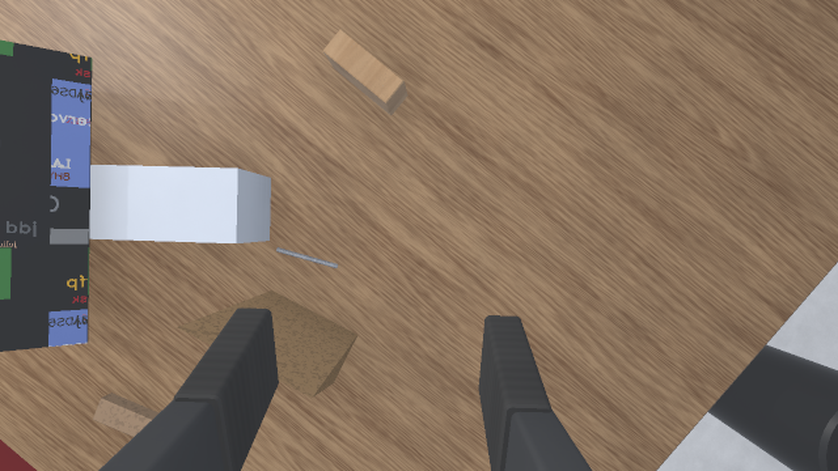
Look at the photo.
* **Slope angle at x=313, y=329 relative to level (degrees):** 90 degrees
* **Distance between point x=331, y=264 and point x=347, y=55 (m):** 0.149 meters
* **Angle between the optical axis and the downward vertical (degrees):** 3 degrees
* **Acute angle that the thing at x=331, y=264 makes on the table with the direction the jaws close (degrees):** 14 degrees
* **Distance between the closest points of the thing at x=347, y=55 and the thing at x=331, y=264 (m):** 0.119 meters
